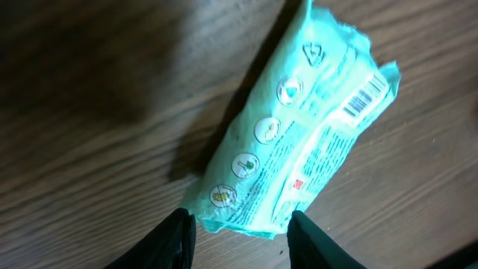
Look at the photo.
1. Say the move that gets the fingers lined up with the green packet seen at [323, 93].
Right 4.0cm and up 4.0cm
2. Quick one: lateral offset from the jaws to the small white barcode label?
Right 6.8cm
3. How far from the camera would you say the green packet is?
11.4cm
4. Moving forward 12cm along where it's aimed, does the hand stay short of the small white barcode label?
Nope
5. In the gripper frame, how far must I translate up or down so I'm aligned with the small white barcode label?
Up 3.7cm
